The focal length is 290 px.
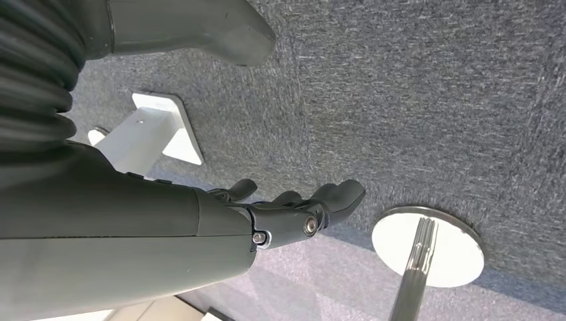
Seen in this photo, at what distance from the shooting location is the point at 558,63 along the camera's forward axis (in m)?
0.468

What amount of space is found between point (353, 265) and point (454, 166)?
55.9 cm

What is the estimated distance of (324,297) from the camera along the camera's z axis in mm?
1302

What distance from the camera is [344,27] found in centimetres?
59.6

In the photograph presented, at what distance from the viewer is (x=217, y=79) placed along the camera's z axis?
867mm

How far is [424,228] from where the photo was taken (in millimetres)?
752

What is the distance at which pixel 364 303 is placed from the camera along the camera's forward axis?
1.164 m

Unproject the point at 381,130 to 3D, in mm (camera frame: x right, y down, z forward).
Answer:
(241, -83, 692)

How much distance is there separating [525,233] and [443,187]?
203mm

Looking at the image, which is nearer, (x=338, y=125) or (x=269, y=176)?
(x=338, y=125)

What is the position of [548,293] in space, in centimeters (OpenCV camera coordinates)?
(67.4, 32.7, 72.1)

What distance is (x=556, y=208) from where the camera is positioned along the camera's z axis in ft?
1.955

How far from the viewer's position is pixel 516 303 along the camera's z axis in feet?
2.576

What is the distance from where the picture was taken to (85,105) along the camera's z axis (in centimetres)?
140.9

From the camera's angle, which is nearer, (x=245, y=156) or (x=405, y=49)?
(x=405, y=49)

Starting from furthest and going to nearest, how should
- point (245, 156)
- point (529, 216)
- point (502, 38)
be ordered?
point (245, 156) > point (529, 216) > point (502, 38)

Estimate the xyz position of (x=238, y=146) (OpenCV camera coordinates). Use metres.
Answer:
(-0.149, -0.063, 0.997)

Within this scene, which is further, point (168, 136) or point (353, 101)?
point (168, 136)

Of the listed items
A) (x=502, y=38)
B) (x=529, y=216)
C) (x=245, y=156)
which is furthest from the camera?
(x=245, y=156)

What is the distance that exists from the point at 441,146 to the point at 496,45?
0.225 meters

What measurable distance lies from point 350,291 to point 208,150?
802mm

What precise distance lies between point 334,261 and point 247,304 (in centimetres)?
102.8

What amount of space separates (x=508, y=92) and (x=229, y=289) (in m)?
1.814
